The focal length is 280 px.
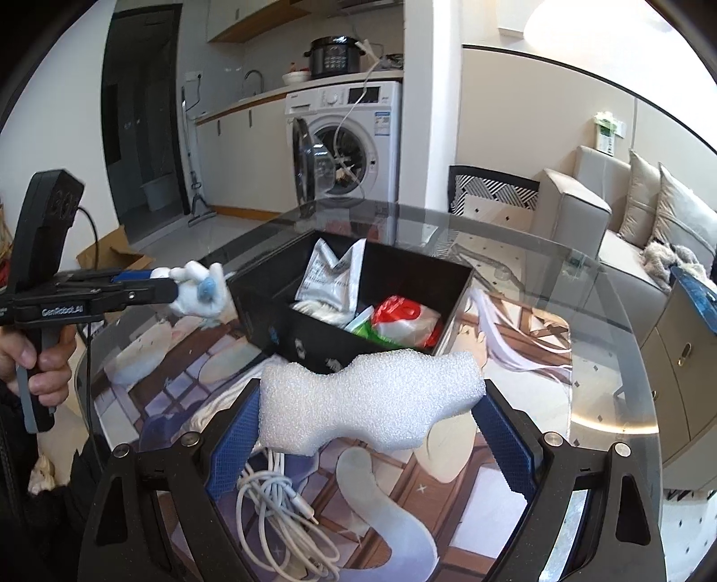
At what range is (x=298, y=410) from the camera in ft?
0.320

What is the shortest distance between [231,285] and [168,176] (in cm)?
309.3

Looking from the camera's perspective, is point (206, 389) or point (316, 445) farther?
point (206, 389)

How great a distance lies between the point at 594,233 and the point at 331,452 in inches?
36.08

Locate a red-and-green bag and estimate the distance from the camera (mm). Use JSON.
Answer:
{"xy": [403, 323], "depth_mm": 227}

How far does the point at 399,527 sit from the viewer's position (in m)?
0.129

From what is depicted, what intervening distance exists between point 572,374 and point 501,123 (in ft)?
4.921

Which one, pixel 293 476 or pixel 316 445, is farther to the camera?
pixel 293 476

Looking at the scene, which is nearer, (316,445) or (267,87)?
(316,445)

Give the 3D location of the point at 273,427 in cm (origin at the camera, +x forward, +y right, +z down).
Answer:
(9.3, -3.7, 4.4)

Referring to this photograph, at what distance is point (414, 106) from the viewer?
0.876 meters

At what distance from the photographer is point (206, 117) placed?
144.4 centimetres

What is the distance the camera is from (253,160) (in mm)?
1508

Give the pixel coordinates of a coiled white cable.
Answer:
(278, 505)

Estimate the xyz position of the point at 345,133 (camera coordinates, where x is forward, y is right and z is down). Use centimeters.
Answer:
(104.3, -11.5, -79.1)

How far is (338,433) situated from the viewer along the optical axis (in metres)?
0.097

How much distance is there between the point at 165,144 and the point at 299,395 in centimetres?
292.2

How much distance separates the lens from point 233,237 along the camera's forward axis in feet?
5.230

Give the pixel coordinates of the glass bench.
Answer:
(605, 393)

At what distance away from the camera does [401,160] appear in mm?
1048

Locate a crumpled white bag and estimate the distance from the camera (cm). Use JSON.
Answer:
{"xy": [331, 278], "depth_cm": 27.2}

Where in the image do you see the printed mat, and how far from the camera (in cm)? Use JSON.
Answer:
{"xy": [470, 483], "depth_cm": 14.9}
